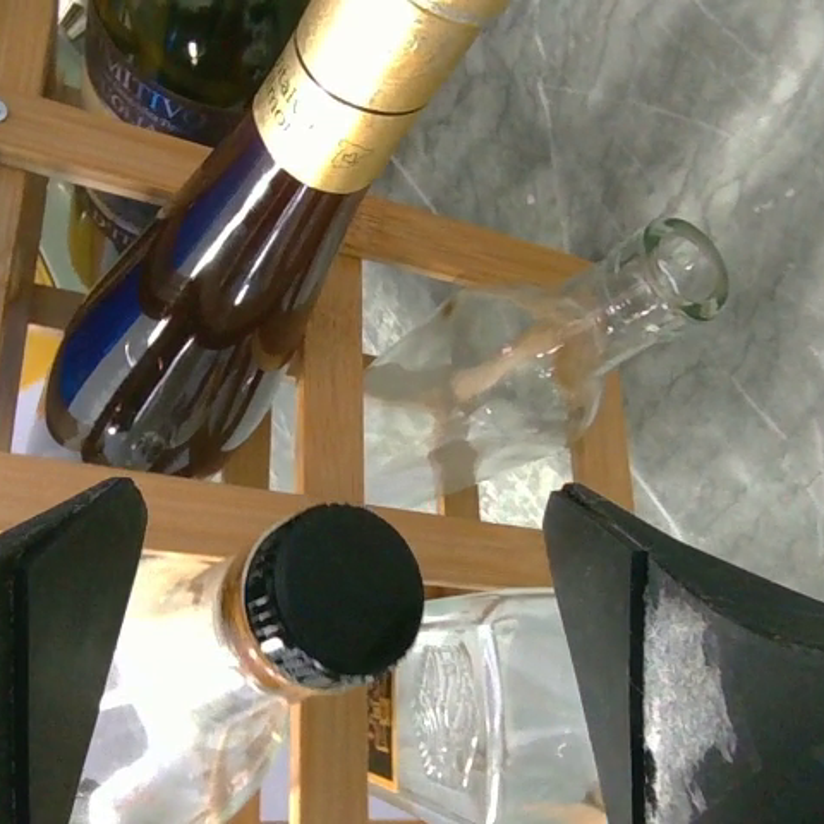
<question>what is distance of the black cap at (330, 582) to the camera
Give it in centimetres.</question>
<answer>about 11.5 centimetres</answer>
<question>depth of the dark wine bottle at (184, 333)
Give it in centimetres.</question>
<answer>about 20.8 centimetres</answer>
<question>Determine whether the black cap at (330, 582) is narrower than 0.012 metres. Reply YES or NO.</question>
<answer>NO</answer>
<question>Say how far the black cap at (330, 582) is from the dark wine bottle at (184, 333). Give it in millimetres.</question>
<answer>about 114 millimetres</answer>
